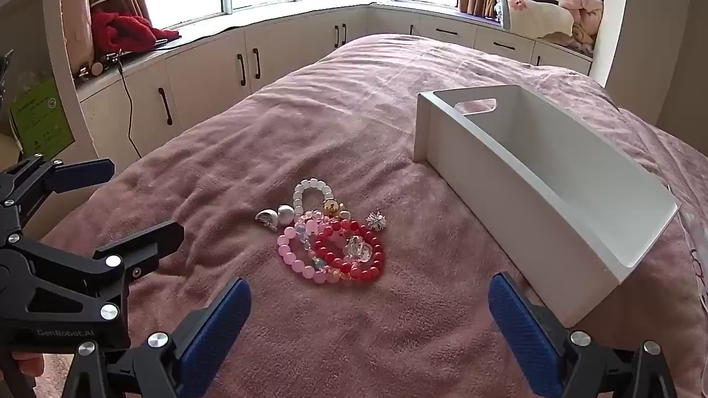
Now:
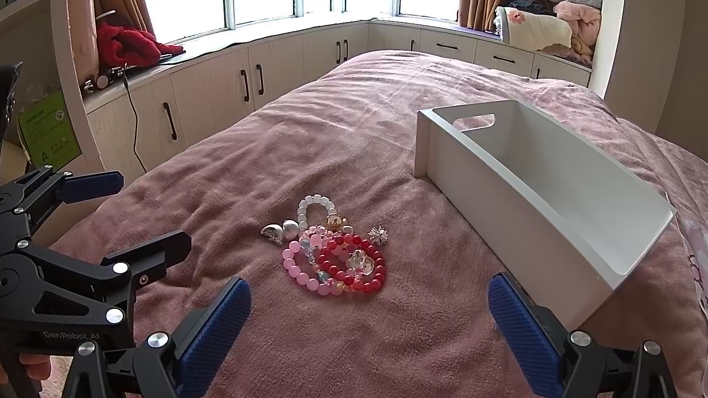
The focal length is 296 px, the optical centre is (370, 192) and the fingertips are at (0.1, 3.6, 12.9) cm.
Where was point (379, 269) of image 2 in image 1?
[377, 257]
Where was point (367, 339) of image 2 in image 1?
[365, 329]
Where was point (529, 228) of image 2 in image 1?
[535, 218]
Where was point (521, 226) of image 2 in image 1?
[526, 215]
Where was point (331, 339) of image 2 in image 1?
[327, 329]
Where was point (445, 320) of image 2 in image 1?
[445, 309]
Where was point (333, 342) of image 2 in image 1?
[329, 332]
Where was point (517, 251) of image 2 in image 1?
[521, 239]
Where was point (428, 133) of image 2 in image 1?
[428, 116]
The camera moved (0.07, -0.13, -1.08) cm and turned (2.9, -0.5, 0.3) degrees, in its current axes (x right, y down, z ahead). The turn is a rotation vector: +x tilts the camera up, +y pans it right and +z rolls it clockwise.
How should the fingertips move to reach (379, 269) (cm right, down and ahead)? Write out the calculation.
Match in image 1: (377, 257)
Lens distortion: small
Without the rotation = (377, 257) rotated by (-2.9, 0.5, -0.3) degrees = (380, 273)
Shift in y = 273 - 269 = 4 px, too small to triangulate
Depth by eye ≈ 28.1 cm
Right of the camera ≈ 0.8 cm
Down from the camera ≈ 7.6 cm
From the fingertips = (right, down, depth) - fingertips = (0.8, 7.6, 28.1) - (0.1, 3.6, 12.9) = (0.7, 4.0, 15.2) cm
Between the fingers? no
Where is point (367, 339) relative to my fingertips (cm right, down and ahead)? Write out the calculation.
Match in image 1: (365, 329)
Lens distortion: small
Without the rotation = (365, 329) rotated by (-2.9, 0.5, -0.3) degrees = (368, 348)
Shift in y = 348 - 339 = 9 px, too small to triangulate
Depth by eye ≈ 22.2 cm
Right of the camera ≈ -0.3 cm
Down from the camera ≈ 12.1 cm
From the fingertips = (right, down, depth) - fingertips = (-0.3, 12.1, 22.2) - (0.1, 3.6, 12.9) = (-0.4, 8.5, 9.3) cm
Between the fingers? no
